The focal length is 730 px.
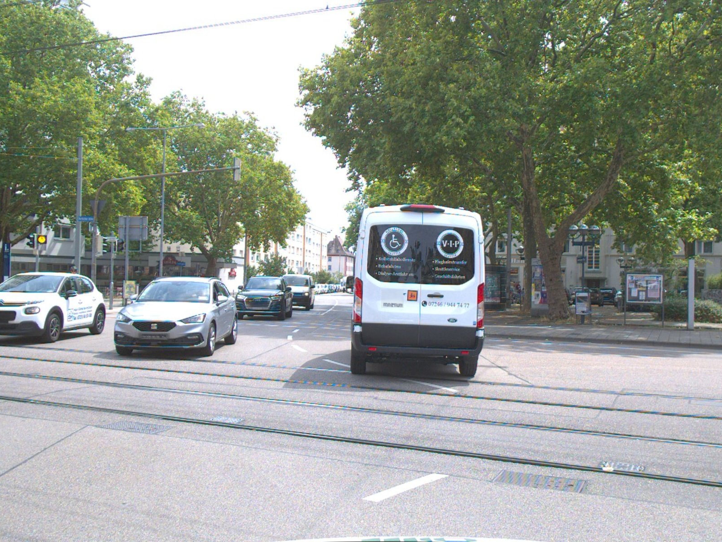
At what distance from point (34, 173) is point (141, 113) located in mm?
9333

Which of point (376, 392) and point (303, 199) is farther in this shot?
point (303, 199)

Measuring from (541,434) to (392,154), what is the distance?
29.8 m

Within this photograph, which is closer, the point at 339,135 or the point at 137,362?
the point at 137,362

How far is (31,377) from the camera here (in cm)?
1075

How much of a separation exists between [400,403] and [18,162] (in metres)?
43.7

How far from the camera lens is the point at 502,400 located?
359 inches

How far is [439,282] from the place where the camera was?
33.6ft

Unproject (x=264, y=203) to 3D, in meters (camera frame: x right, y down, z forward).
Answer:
(-9.57, -6.33, 72.34)

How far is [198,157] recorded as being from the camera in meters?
68.3

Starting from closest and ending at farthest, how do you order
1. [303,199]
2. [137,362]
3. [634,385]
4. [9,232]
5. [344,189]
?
[634,385], [137,362], [344,189], [9,232], [303,199]

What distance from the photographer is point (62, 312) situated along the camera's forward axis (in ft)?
54.3

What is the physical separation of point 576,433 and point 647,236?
1195 inches

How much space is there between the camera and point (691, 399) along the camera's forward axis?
30.7ft

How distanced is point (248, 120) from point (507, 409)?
68.2m

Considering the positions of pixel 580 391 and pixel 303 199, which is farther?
pixel 303 199

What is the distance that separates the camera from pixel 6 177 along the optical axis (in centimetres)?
4510

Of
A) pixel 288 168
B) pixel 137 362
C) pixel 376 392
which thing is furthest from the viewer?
pixel 288 168

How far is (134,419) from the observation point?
7649 mm

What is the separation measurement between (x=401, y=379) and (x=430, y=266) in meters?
1.81

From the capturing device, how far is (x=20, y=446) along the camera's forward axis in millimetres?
6486

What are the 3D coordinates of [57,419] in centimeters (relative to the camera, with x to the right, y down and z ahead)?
(-315, 147, 766)

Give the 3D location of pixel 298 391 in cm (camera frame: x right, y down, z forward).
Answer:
(-80, 149, 951)
